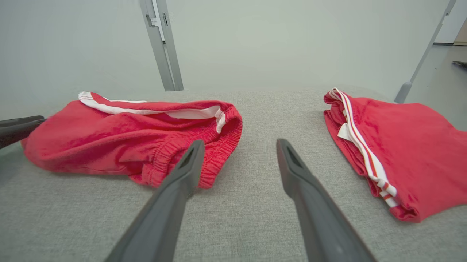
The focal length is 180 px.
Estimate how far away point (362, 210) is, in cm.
17.0
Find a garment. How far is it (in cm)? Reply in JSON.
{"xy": [120, 141], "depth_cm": 18.1}
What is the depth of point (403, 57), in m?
0.679
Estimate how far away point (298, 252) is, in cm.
14.6
